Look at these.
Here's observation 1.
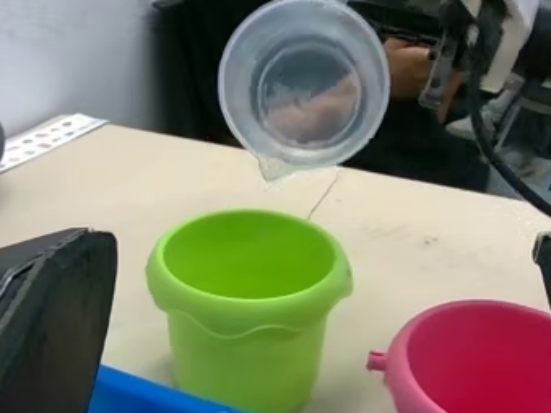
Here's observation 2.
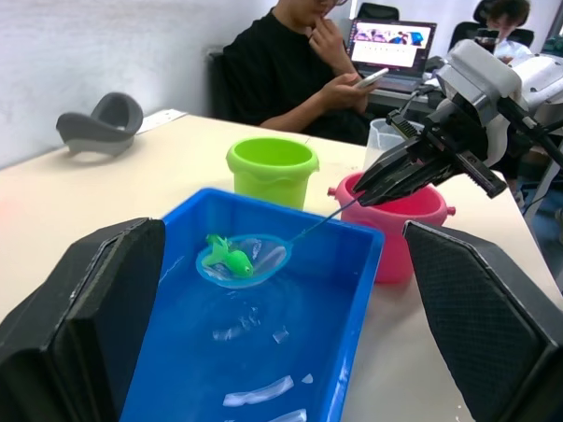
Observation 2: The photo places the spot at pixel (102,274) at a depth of 6.2 cm.
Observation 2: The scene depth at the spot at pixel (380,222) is 28.2 cm.
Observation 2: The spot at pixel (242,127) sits 80.6 cm from the camera.
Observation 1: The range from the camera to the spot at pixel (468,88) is 30.7 cm.
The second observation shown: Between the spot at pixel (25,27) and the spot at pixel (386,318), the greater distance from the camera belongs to the spot at pixel (25,27).
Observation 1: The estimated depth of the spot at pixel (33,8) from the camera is 74.6 cm.
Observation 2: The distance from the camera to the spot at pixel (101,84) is 68.7 cm.
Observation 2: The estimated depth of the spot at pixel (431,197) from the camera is 29.0 cm.
